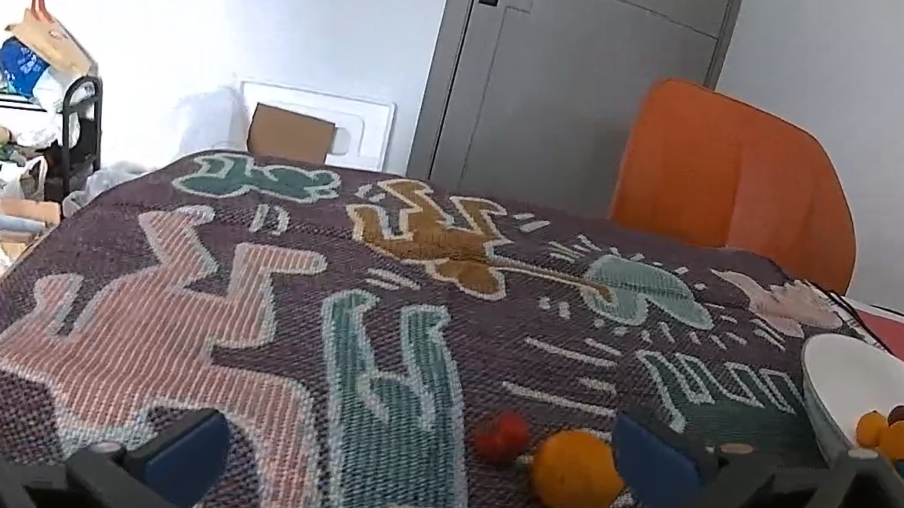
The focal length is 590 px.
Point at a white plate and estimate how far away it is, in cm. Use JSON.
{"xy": [854, 379], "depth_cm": 34.1}
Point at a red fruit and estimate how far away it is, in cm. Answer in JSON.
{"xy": [501, 435], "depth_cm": 23.2}
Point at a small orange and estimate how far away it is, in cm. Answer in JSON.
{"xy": [575, 477], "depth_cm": 21.0}
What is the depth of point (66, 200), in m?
1.41
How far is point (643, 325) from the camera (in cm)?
37.9
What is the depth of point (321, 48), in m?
1.55
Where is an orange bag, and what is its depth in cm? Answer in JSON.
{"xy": [39, 28], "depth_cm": 132.9}
